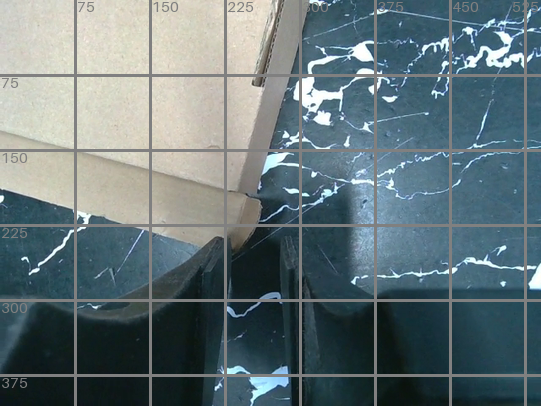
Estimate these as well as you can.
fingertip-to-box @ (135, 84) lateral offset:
1.7 inches to the left.
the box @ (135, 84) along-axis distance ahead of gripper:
1.5 inches.
